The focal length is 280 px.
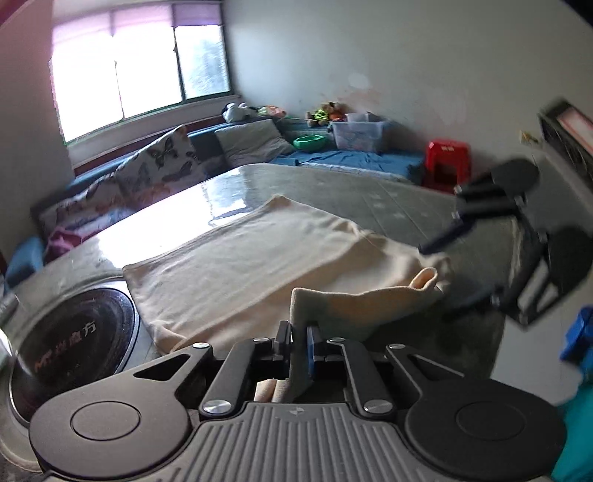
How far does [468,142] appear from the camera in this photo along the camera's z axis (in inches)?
63.86

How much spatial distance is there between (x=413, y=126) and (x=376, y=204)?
74.08 inches

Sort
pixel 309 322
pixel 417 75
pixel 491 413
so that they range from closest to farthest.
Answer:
pixel 491 413 < pixel 309 322 < pixel 417 75

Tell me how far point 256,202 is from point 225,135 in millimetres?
1864

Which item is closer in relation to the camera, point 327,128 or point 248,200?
point 248,200

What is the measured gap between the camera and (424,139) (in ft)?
6.054

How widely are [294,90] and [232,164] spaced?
106.7cm

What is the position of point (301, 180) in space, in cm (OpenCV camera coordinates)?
(0.6, -17.1, 57.2)

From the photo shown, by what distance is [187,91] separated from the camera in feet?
8.009

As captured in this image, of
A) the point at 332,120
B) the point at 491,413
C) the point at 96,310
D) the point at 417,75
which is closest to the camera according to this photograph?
the point at 491,413

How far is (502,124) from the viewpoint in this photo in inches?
54.10

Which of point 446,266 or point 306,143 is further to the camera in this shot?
point 306,143

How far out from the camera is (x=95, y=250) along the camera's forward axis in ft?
1.412

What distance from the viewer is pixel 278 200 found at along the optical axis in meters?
0.448

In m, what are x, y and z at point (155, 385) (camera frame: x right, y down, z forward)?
(-0.040, 0.035, 0.064)

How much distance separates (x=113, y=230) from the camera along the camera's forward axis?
498mm

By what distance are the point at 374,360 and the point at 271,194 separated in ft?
1.512

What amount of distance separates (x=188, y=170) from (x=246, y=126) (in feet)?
2.200

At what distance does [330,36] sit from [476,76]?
1277 millimetres

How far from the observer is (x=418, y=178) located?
5.212 ft

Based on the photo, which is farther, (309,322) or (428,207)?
(428,207)

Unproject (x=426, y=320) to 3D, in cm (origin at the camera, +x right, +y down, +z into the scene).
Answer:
(11.0, 5.2, 21.7)

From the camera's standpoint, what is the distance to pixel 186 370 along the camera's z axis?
0.077 metres
